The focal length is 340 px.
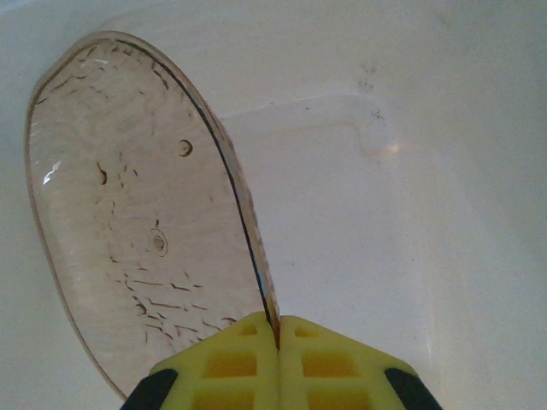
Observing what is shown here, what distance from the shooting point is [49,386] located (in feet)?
0.858

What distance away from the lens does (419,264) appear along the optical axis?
204 millimetres

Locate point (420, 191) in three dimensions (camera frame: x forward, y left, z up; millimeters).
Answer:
(199, -87, 10)

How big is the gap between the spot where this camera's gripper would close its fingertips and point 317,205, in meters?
0.125

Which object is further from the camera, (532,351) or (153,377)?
(532,351)

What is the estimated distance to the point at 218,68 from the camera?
0.211 metres

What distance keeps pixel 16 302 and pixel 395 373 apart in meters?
0.301

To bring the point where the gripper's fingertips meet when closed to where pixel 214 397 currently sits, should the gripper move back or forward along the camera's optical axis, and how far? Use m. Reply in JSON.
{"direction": "back", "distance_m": 0.034}

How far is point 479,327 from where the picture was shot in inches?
7.96

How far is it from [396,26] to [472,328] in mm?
186

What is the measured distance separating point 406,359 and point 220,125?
0.190 metres

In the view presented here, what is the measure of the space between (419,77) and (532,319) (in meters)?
0.158

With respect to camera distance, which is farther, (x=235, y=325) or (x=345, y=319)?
(x=345, y=319)

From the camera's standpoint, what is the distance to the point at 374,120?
0.653ft

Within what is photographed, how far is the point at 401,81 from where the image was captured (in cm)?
19.4

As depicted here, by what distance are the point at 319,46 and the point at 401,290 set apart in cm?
15.7

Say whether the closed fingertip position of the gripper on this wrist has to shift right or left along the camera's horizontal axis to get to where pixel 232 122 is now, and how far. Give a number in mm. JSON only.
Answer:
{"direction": "left", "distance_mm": 28}

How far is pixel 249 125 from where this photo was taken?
0.212 meters

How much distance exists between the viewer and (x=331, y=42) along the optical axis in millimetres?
198

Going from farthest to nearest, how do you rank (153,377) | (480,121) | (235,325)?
1. (480,121)
2. (235,325)
3. (153,377)

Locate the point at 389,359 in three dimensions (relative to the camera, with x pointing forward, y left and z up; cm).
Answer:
(6.6, -2.3, -3.0)

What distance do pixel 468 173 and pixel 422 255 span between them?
0.055 m

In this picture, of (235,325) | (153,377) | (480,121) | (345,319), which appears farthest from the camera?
(345,319)

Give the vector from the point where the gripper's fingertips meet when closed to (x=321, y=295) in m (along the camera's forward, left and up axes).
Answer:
(0.123, -0.029, -0.022)

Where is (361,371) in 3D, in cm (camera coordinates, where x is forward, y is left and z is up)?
(6.3, -1.6, -3.1)

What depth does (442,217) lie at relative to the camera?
19.9cm

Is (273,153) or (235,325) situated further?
(273,153)
